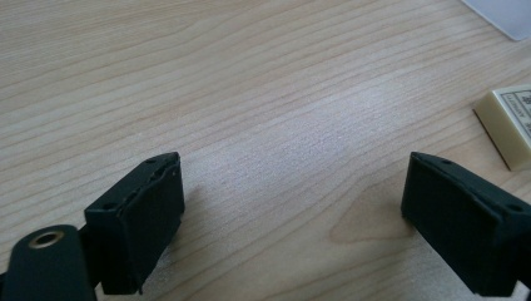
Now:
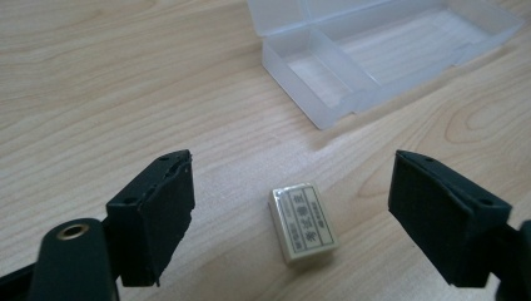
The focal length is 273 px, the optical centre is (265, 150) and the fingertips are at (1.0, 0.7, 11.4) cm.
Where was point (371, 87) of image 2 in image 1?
out of view
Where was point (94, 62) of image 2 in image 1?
out of view
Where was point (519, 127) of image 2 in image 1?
out of view
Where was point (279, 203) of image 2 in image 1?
[506, 104]
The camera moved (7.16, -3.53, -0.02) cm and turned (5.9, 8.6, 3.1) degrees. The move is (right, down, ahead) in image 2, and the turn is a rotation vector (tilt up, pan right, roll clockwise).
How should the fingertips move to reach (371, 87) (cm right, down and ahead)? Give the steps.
Same point in image 1: out of view, so can't triangulate
Estimated depth ≈ 16.6 cm
Right of the camera = (x - centre x) × depth / focal length = (371 - 265) × 16.6 / 273 = 6.4 cm
Down from the camera = (y - centre y) × depth / focal length = (87 - 150) × 16.6 / 273 = -3.8 cm
From the fingertips = (right, down, depth) - fingertips = (6.4, -3.8, 16.6) - (1.0, 0.7, 11.4) = (5.4, -4.5, 5.2) cm
Would the fingertips close on that exact spot? no
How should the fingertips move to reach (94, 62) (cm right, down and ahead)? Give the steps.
Same point in image 1: out of view, so can't triangulate
Estimated depth ≈ 18.1 cm
Right of the camera ≈ -11.5 cm
Down from the camera ≈ -5.9 cm
From the fingertips = (right, down, depth) - fingertips = (-11.5, -5.9, 18.1) - (1.0, 0.7, 11.4) = (-12.5, -6.6, 6.7) cm
Would the fingertips close on that exact spot? no
